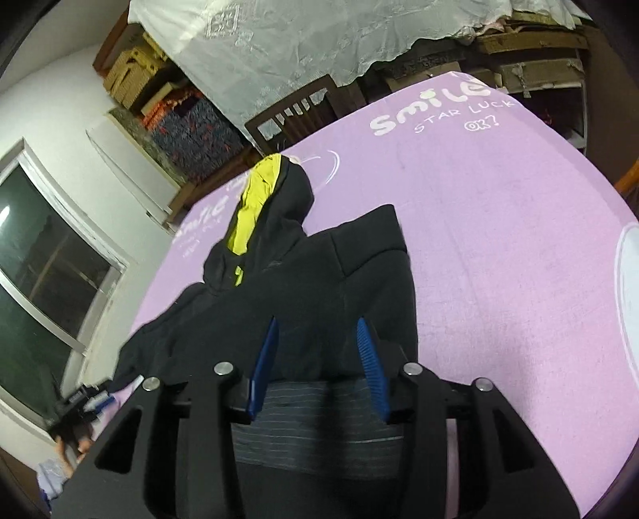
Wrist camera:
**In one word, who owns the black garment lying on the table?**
Unknown

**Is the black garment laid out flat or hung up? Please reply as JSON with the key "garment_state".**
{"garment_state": "laid out flat"}

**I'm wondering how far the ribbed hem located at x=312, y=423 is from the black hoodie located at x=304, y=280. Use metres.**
About 0.13m

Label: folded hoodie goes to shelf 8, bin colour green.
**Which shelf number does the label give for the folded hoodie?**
Shelf 8

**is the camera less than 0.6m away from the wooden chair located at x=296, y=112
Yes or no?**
No

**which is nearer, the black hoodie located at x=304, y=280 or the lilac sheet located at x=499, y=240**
The lilac sheet

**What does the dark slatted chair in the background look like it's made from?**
It appears to be made of dark wood.

